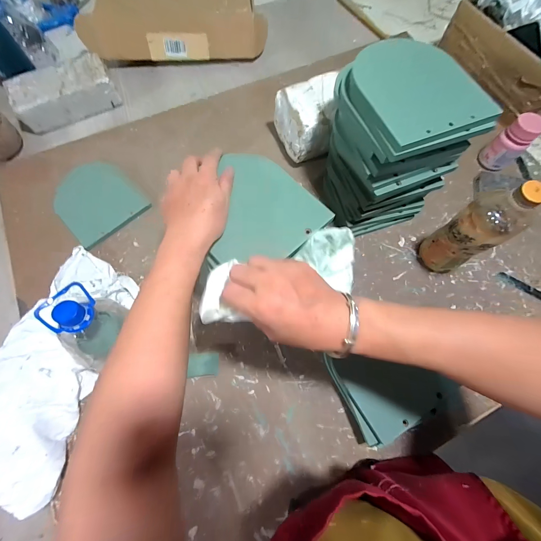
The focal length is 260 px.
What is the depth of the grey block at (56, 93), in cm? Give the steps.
Edges: (13, 111), (109, 77)
True size ≈ 22.8 cm
Size in the image = √((109 - 13)² + (111 - 77)²) = 102 px
Distance from the camera = focal length · true size / size in the image = 260 · 22.8 / 102 = 58.1 cm
